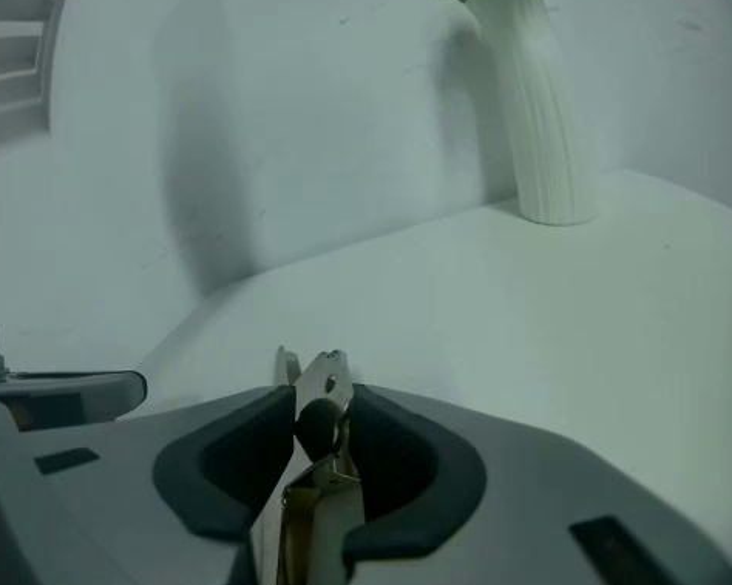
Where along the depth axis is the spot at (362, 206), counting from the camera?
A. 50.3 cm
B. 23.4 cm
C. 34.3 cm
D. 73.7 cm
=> C
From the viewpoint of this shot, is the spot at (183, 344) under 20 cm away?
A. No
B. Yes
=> A
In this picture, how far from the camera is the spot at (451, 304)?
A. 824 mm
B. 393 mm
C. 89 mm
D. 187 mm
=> D
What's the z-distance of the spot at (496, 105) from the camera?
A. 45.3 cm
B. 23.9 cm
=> B
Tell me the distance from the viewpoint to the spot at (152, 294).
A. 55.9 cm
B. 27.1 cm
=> A
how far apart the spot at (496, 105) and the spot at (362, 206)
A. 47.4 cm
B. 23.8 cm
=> B
